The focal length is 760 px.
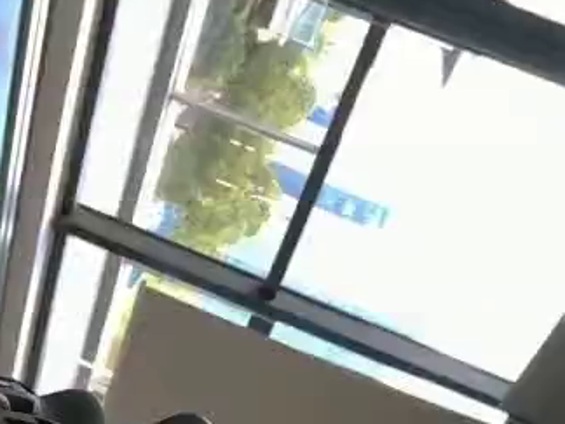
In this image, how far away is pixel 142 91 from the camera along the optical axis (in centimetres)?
332.2

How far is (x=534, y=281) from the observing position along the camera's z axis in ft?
10.952

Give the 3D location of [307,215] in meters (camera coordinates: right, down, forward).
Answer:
(0.100, 0.019, 3.398)

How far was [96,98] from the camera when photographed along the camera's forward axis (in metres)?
3.312

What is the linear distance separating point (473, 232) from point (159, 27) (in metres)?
1.586

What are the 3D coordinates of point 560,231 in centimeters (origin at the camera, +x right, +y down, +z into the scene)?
(111.9, 8.4, 323.5)

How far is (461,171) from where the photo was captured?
3.221m

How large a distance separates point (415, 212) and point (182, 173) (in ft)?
3.428

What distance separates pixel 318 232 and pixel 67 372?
159.7 centimetres

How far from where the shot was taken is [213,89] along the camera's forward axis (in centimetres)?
328.6

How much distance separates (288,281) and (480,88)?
1.185m

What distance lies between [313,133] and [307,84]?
0.683 feet

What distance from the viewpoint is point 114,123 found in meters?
3.382

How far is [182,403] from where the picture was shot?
3.681 m

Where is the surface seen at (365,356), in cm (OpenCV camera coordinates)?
(36.8, 66.7, 350.1)

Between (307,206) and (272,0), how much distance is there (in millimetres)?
880

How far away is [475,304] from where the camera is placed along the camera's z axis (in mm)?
3428

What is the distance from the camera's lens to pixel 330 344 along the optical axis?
352.3 centimetres
